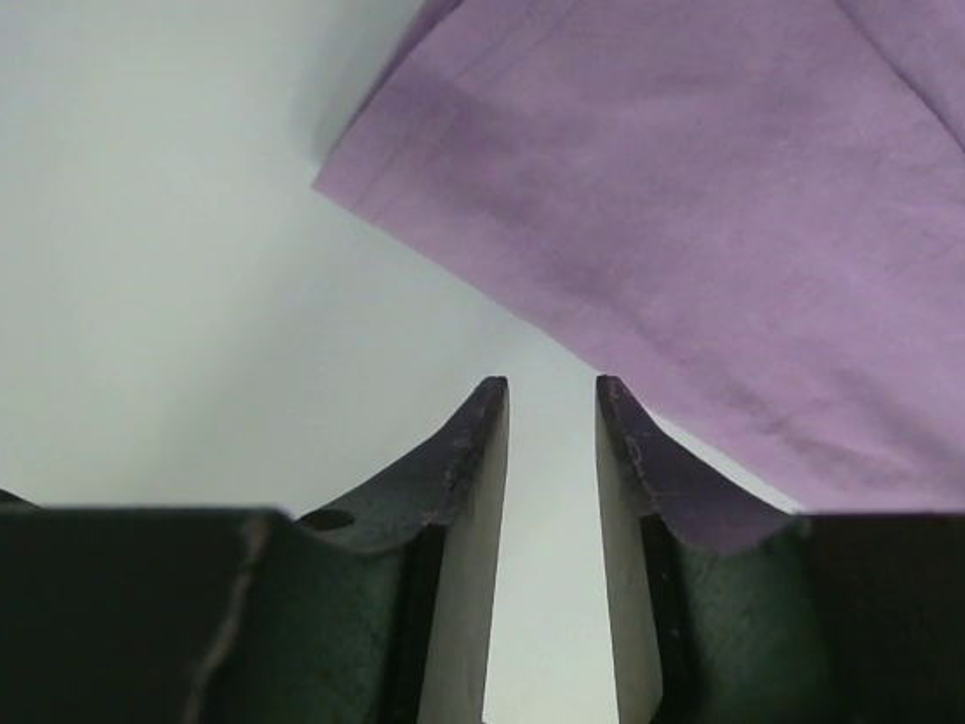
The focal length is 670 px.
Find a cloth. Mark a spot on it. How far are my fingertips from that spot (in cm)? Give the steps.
Where the fingertips would meet: at (539, 400), depth ≈ 14.9 cm
Cloth: at (649, 140), depth ≈ 18.4 cm
Ahead = object depth − fingertip depth = 18.4 − 14.9 = 3.5 cm
Right of the fingertips ≈ 3.0 cm
Down from the fingertips ≈ -6.8 cm
Total distance = √(ahead² + right² + down²) = √(3.5² + 3.0² + (-6.8)²) = 8.2 cm
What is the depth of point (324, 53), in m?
0.179
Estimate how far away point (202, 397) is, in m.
0.232
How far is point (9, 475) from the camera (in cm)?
24.7
